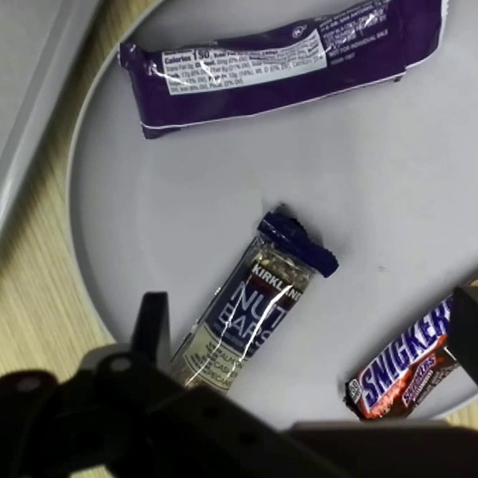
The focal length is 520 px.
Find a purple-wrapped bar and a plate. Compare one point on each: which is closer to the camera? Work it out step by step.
Purple-wrapped bar: pixel (246, 75), depth ≈ 22.7 cm
Plate: pixel (433, 166), depth ≈ 26.3 cm
Depths: 22.7 < 26.3
Closer: purple-wrapped bar
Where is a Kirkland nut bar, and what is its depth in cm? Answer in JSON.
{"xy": [284, 257], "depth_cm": 26.8}
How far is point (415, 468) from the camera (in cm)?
8.4
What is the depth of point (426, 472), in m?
0.083
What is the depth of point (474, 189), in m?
0.265
